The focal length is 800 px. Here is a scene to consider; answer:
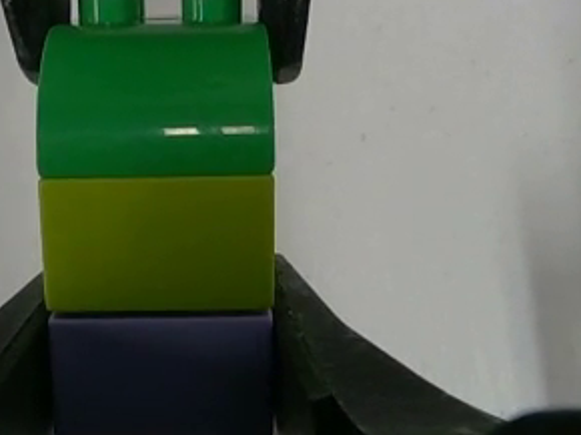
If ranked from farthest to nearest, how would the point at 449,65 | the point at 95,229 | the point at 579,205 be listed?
1. the point at 449,65
2. the point at 579,205
3. the point at 95,229

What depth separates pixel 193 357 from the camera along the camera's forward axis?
0.12m

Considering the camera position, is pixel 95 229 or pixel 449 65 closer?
pixel 95 229

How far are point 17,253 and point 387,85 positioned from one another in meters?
0.22

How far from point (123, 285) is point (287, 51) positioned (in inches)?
1.68

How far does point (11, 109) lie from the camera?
451 millimetres

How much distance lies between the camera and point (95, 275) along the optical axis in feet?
0.36

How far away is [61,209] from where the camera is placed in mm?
107

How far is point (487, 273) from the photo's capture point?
14.79 inches

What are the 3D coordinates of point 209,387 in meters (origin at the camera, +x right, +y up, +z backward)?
(-0.012, -0.025, -0.116)

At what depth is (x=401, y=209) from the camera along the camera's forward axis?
1.277 ft

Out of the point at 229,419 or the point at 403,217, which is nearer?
the point at 229,419

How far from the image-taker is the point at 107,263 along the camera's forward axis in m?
0.11

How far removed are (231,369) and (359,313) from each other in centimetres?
27.3

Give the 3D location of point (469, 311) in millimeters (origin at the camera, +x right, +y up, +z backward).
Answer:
(80, -42, -374)

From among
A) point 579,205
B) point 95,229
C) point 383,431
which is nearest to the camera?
point 383,431

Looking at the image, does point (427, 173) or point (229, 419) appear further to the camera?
point (427, 173)

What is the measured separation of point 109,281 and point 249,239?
0.82 inches

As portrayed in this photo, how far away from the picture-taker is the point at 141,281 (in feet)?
0.36

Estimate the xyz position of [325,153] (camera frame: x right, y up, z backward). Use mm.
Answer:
(17, 33, -403)

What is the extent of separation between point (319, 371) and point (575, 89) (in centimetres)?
32.6

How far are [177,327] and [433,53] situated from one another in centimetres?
31.5

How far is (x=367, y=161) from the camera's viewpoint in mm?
397
